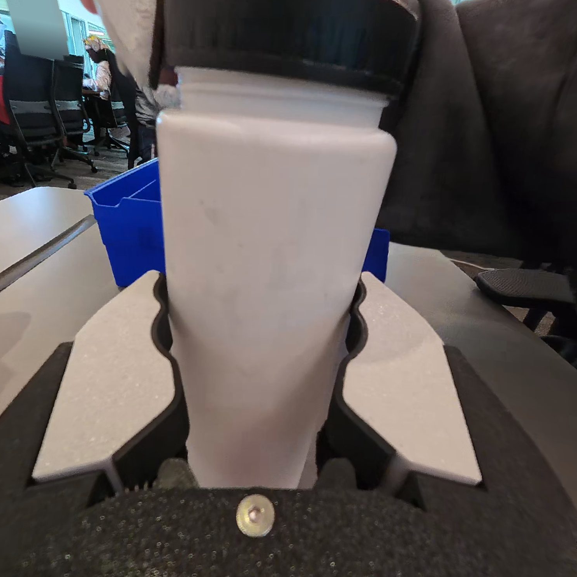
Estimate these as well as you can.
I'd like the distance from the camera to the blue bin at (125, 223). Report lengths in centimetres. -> 28.4
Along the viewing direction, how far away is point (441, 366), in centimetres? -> 8.4
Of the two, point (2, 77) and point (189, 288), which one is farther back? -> point (2, 77)
